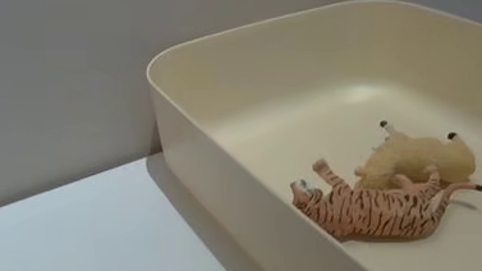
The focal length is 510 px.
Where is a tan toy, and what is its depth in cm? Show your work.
Position in the image: (407, 156)
Endpoints: (372, 155), (473, 155)
Span in the image = 473 - 372 = 101 px
Real span ≈ 6.7 cm
Distance from the camera = focal length · real span / span in the image = 510 · 6.7 / 101 = 33.8 cm
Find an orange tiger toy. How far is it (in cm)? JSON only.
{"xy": [407, 211], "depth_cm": 29.3}
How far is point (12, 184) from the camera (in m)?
0.352
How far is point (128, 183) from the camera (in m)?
0.371
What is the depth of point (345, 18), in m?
0.419
